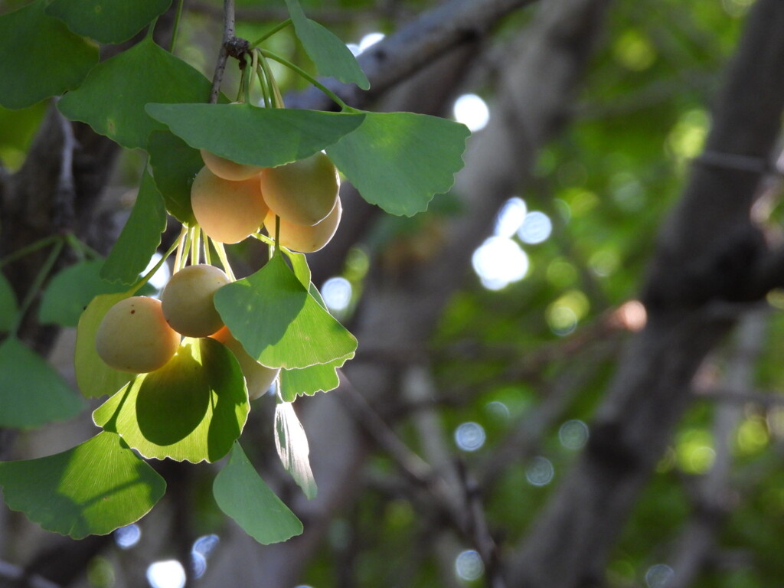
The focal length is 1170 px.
Say the depth of the small green leaf at [255, 130]. (in millimeters) Answer in a sentence.
It's 321 mm away.

How far from the camera would you say the yellow ripe fruit at [135, 336] is (millimeters)? Tell me briefly.
Looks like 347 mm.

Which has the larger distance to the camera, the cluster of ginkgo fruit at [197, 285] or point [14, 416]? Tell me briefly.
point [14, 416]

Is point [53, 308] more than 1000 mm from where the picture was taken?
Nope

What is the true 3D distance from the yellow ripe fruit at [135, 336] to the small green leaf at [255, 130] (millimeters)? Tell me briefly.
Roughly 74 mm.

I'd like the distance from the camera to point [134, 245]. (in millimeters) Tell me briefly.
355 mm from the camera.

Please determine how far apart point [14, 416] and the cluster of ginkgo fruit at [197, 285] are. (in millimeters) Tell me briefly.
Somewhere around 122 mm.

What's the camera's distance to point [125, 256] (millimeters)? Answer in a sentence.
Point [125, 256] sits about 356 mm away.

